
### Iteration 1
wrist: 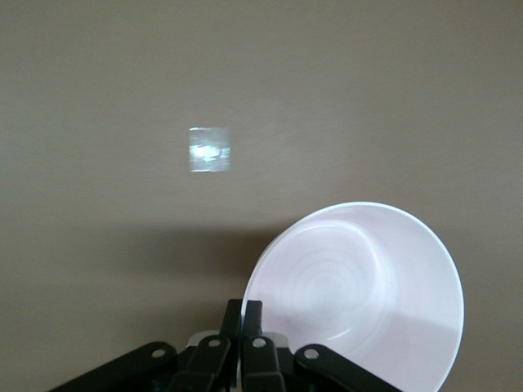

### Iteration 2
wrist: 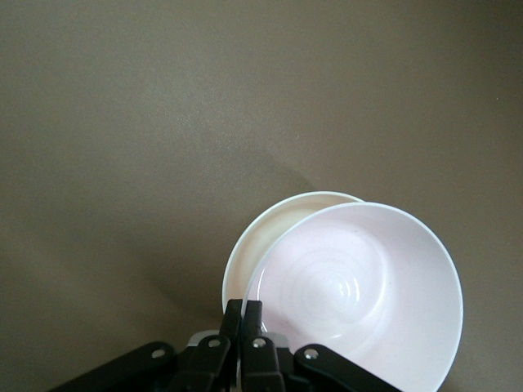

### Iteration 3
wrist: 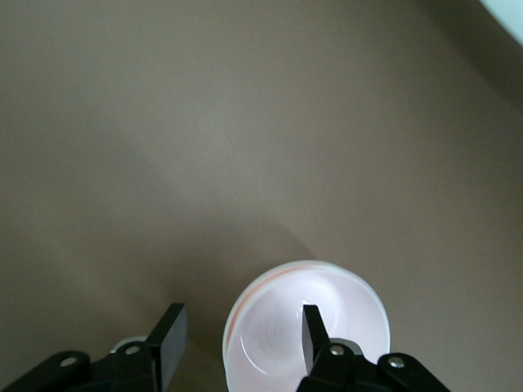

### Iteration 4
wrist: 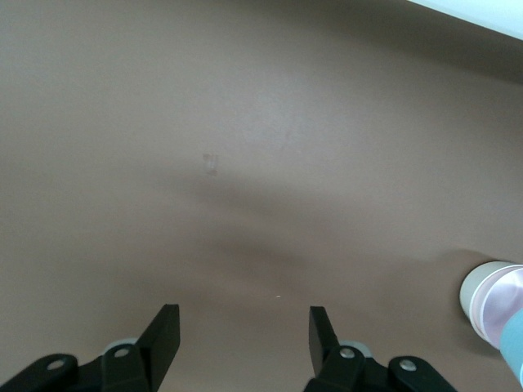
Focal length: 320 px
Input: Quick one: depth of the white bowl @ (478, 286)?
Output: ~0.433 m
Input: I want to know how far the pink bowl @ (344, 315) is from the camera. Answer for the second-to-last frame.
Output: ~0.253 m
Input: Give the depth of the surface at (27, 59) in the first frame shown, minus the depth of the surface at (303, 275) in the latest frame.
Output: -0.270 m
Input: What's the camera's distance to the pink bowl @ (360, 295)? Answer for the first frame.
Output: ~0.194 m
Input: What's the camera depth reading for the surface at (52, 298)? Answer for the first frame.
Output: ~0.213 m
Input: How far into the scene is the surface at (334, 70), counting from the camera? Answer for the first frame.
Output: ~0.215 m
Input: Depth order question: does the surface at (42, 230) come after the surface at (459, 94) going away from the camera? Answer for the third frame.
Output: No
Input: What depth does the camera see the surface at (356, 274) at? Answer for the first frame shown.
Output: ~0.193 m
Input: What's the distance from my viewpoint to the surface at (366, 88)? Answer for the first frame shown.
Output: ~0.217 m
